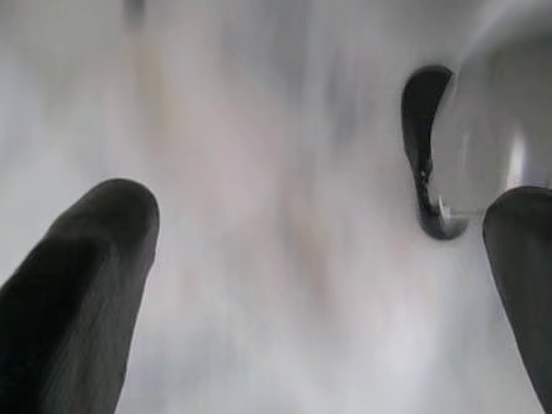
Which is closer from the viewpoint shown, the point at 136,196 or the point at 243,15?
the point at 136,196

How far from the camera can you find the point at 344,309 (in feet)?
1.91

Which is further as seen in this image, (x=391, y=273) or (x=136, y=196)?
(x=391, y=273)

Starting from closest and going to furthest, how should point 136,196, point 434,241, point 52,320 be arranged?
point 52,320 → point 136,196 → point 434,241

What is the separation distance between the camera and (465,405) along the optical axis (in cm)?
56.7

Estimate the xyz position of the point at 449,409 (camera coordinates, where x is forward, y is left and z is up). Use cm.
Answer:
(57.1, -19.5, -22.8)

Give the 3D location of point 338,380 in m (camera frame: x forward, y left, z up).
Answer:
(0.590, -0.072, -0.201)

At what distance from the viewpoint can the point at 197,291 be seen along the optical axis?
60.7 centimetres

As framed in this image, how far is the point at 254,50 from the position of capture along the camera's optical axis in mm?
568

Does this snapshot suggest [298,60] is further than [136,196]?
Yes

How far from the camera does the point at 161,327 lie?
618 millimetres

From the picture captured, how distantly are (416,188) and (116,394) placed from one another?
0.50 m

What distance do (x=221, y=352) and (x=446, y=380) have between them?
259 millimetres

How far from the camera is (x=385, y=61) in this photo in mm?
545

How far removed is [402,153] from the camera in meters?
0.55

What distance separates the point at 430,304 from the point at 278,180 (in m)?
0.22

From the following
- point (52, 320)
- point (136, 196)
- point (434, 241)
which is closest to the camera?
point (52, 320)

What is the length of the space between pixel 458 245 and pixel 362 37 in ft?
0.82

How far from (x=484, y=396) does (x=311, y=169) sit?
31.6 cm

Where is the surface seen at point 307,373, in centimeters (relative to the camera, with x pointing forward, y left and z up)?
(59.5, -3.7, -19.5)

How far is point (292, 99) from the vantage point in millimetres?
567

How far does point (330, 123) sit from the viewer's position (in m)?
0.56

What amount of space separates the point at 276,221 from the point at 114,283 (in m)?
0.51
